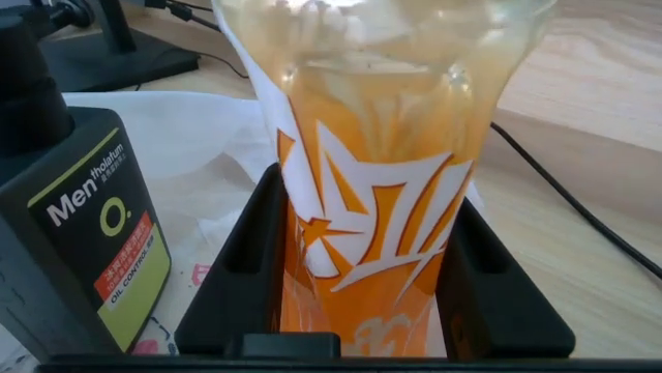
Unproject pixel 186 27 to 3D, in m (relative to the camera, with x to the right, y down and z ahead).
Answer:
(-0.226, -0.254, 0.532)

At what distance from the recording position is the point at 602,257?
201mm

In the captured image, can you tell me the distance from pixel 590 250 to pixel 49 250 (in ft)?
0.88

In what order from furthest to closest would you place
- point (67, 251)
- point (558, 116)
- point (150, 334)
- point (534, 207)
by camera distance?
point (558, 116) → point (534, 207) → point (150, 334) → point (67, 251)

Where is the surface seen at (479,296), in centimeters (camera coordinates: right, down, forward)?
(3.3, 2.4, 7.4)

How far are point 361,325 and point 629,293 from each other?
0.579 ft

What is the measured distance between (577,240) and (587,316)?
0.06 metres

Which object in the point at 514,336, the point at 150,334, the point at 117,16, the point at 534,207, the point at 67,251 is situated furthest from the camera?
the point at 117,16

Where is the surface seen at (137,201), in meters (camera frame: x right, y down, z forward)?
(-0.084, 0.006, 0.147)

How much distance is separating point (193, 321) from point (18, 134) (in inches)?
3.34

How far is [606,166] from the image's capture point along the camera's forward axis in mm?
275

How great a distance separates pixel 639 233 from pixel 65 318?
12.26 inches

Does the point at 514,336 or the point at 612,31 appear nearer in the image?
the point at 514,336

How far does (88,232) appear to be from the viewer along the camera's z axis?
0.388 ft

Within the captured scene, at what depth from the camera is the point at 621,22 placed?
0.886 ft

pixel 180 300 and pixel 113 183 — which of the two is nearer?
pixel 113 183

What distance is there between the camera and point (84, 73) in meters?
0.39

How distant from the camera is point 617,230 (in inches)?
8.72

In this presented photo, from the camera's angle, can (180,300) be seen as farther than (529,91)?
No

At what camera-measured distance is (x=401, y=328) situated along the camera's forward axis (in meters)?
0.10

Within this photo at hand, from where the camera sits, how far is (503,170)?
27.0 cm

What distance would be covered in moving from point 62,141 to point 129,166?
30 mm

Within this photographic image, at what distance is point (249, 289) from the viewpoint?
0.244 ft
